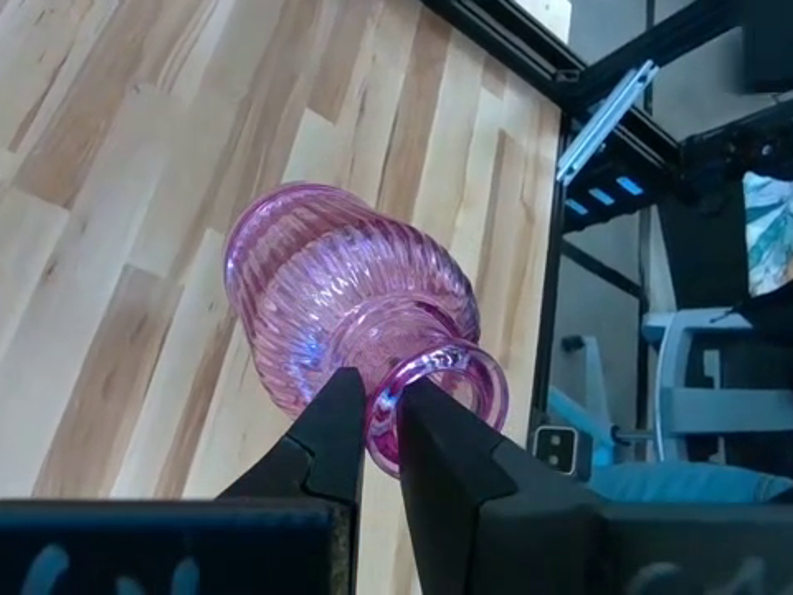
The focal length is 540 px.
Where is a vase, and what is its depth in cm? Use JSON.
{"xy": [349, 290], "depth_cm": 12.2}
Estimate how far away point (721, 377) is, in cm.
120.4
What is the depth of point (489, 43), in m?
0.614
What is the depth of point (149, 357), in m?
0.365
